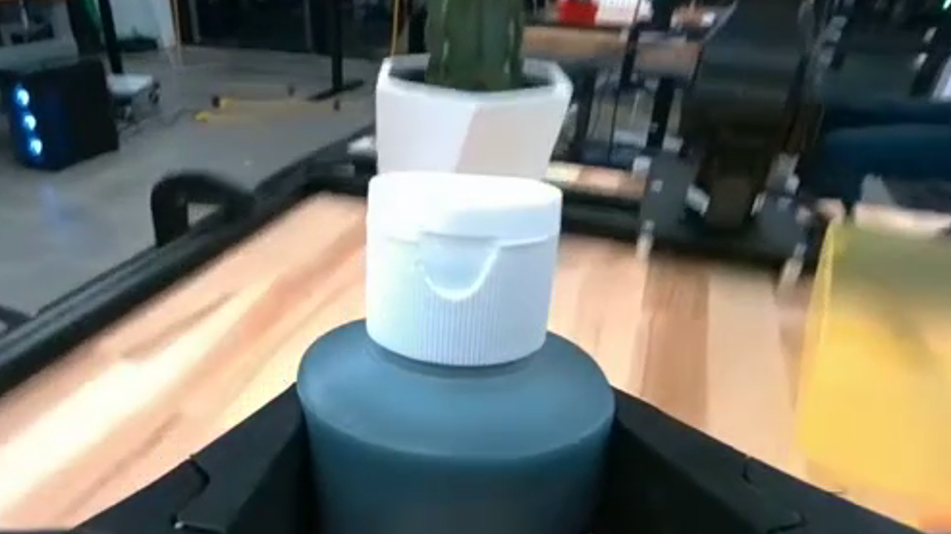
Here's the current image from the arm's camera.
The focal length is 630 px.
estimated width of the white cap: 1.0 inches.
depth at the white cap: 3.1 inches.
